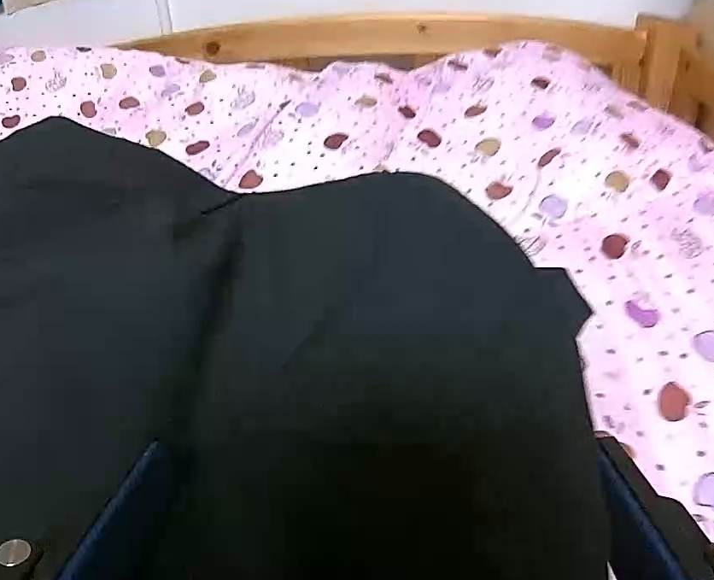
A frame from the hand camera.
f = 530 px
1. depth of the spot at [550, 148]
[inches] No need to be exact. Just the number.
13
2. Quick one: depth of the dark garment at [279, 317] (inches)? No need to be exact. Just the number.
6
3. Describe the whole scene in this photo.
A large piece of black fabric, which looks like a garment, fills much of the view. It lies on pink bedding printed with small dots and red, purple and tan fruit-like shapes. Behind it are a wooden rail, likely part of a bed frame, and a pale wall.
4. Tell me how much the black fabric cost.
The photo can't show its price.
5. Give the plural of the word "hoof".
Hooves (or hoofs).
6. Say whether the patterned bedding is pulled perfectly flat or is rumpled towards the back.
It is rumpled, with raised folds towards the back.
